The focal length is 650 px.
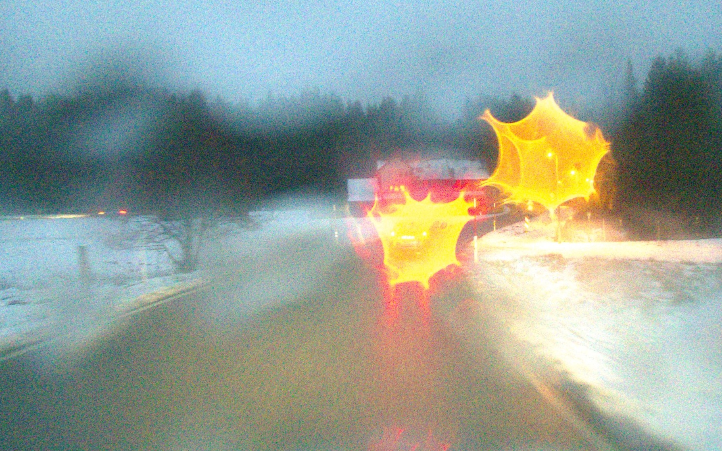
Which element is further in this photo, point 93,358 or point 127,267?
point 127,267

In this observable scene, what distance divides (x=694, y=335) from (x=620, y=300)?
12.7 feet

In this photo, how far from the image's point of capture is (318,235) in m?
36.8

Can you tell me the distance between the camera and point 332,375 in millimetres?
6795

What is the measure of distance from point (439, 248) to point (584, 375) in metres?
17.2

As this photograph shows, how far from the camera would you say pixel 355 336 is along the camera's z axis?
9.05 meters

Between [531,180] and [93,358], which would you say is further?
[531,180]

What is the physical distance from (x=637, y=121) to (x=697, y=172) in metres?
10.9

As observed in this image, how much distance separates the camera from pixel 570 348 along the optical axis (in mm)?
8240

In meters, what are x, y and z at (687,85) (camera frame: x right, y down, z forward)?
(36.09, -14.78, 71.67)

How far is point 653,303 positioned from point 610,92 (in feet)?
214

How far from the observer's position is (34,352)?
7.75 meters

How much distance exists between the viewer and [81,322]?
9987mm

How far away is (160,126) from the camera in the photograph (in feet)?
119

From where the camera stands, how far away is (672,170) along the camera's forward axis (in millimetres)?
70181

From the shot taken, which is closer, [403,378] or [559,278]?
[403,378]

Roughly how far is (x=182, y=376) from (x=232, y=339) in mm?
2191

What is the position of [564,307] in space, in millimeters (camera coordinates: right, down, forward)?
(4080, 1567, 13056)

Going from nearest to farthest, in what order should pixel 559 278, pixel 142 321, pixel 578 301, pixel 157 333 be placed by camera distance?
pixel 157 333
pixel 142 321
pixel 578 301
pixel 559 278

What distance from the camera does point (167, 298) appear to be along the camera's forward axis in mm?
13698

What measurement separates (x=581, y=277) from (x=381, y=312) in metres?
7.45

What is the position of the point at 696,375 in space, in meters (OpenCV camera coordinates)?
(3.76, 1.60, 7.26)

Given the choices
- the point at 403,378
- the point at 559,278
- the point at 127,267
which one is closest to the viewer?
the point at 403,378
